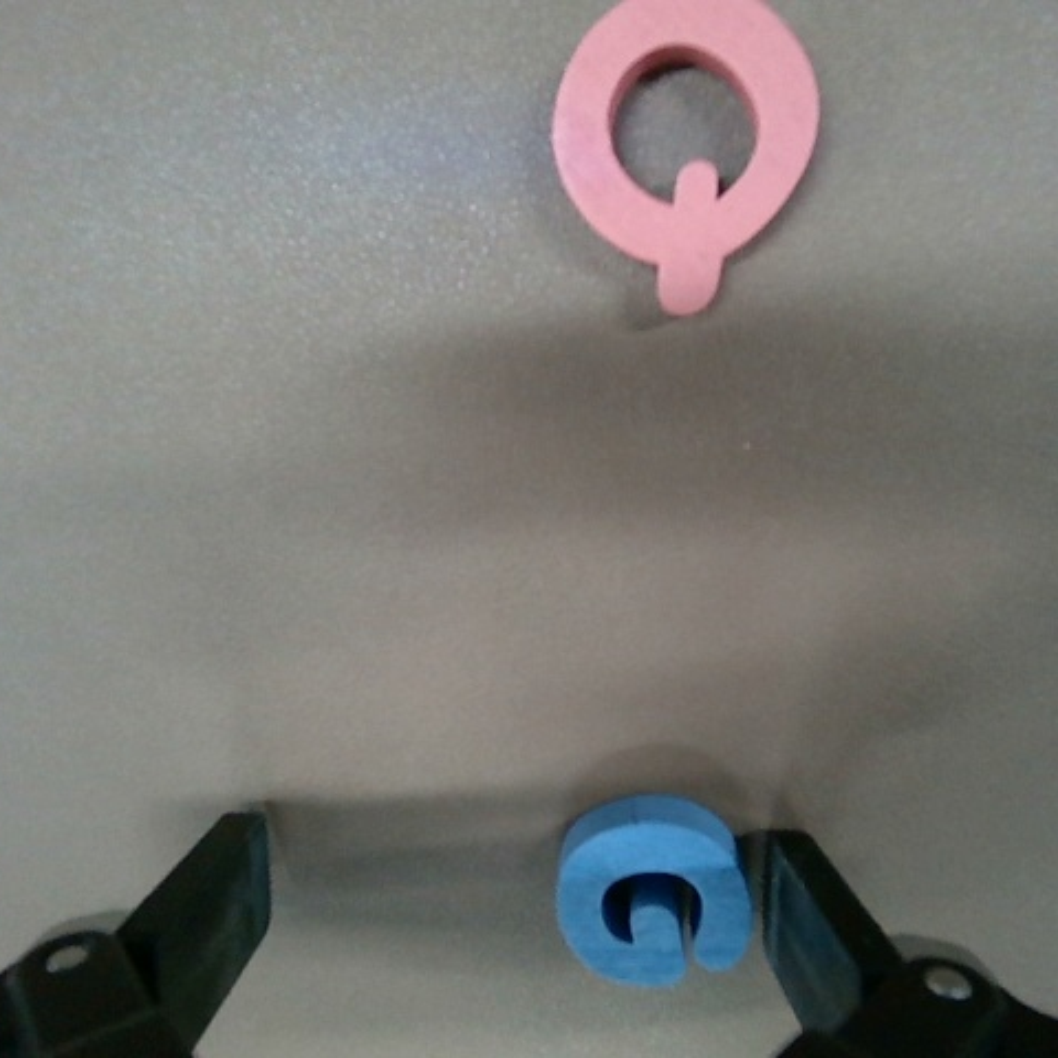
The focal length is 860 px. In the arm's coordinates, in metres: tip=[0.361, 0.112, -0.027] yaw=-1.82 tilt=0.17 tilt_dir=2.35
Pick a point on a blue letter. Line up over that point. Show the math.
Blue letter: pixel (655, 891)
Going straight down, the gripper lands at: (519, 861)
Gap right in the picture ~ 0.025 m
Gap up in the picture ~ 0.010 m (measured in the arm's xy plane; from this camera angle, the point appears below the landing spot)
Picture right, in the arm's axes = (cos(yaw), sin(yaw)) = (cos(-1.82), sin(-1.82)) = (-0.247, -0.969)
Picture up, in the arm's axes = (-sin(yaw), cos(yaw)) = (0.969, -0.247)
Move = gap right * picture right + gap up * picture up = 0.025 * (-0.247, -0.969) + 0.010 * (0.969, -0.247) = (0.004, -0.027) m
Target = tip + move = (0.361, 0.112) + (0.004, -0.027) = (0.365, 0.085) m
Length of the move = sqrt(0.004**2 + (-0.027)**2) = 0.027 m
Lined up already (within 0.02 m)? 0.027 >= 0.02, so no
